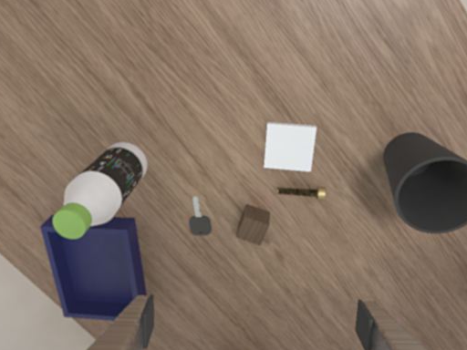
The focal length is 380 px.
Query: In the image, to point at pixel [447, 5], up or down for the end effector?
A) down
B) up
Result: B) up
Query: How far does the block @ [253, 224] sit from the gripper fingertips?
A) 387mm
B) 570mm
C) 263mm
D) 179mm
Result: C) 263mm
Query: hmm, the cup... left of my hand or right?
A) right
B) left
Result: A) right
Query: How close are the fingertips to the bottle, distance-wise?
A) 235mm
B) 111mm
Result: A) 235mm
